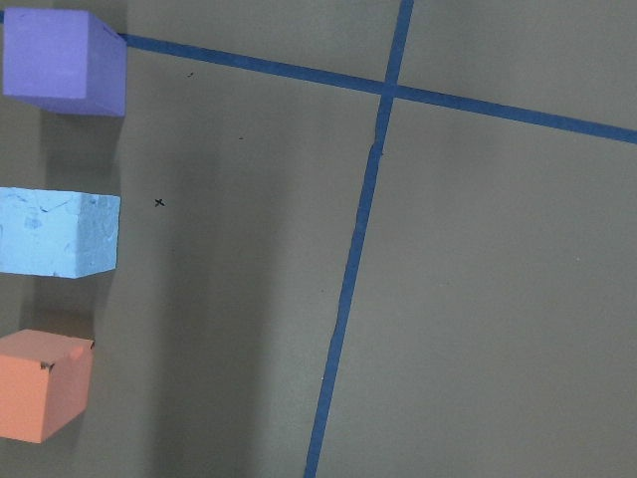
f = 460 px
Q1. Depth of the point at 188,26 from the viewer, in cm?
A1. 37.0

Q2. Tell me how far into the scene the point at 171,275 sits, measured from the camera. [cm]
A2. 38.2

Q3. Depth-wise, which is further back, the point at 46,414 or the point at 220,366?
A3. point at 220,366

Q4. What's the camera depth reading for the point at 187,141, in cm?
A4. 37.6

